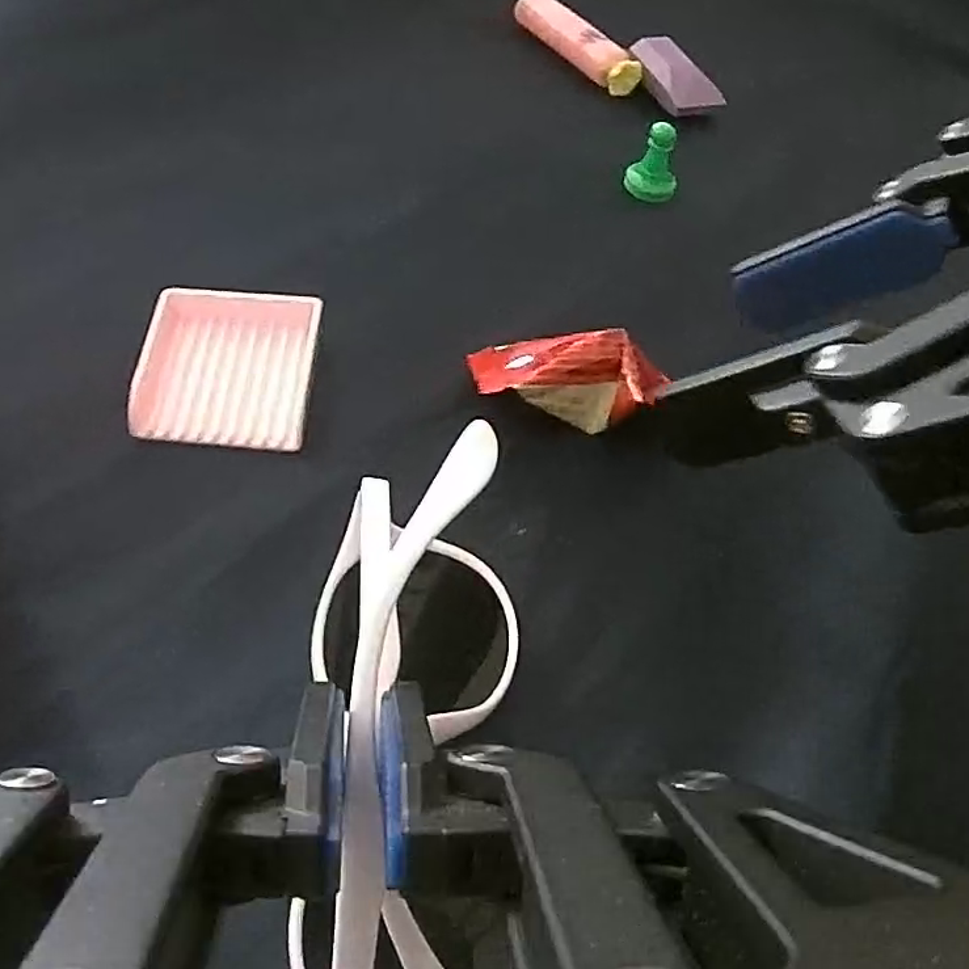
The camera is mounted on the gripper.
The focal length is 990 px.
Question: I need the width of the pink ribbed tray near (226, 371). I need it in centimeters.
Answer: around 4.4 cm

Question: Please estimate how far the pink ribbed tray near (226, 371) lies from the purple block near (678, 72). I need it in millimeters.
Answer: around 205 mm

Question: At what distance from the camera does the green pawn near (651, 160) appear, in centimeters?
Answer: around 29.0 cm

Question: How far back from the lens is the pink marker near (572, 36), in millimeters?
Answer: around 333 mm

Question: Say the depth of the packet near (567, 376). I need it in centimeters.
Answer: around 22.6 cm

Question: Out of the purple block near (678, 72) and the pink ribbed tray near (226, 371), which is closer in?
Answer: the pink ribbed tray

